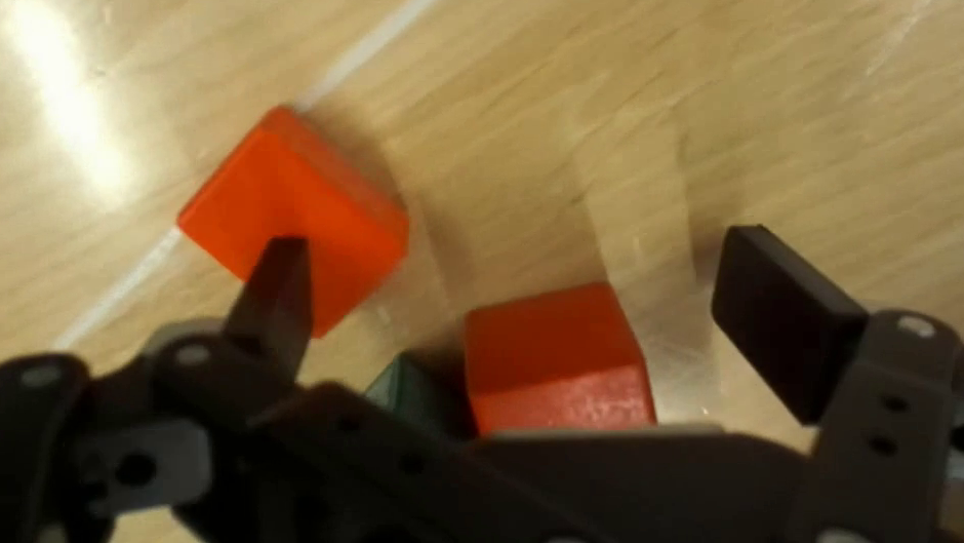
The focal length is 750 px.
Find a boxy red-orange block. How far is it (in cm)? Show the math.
Location: (285, 190)
Opposite edges: (224, 160), (374, 289)
Size in the image = √((374 − 224)² + (289 − 160)²) = 198 px
True size ≈ 3.9 cm
Depth = focal length × true size / size in the image = 750 × 3.9 / 198 = 14.8 cm
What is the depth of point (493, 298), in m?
0.170
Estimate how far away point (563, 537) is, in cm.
6.9
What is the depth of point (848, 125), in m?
0.151
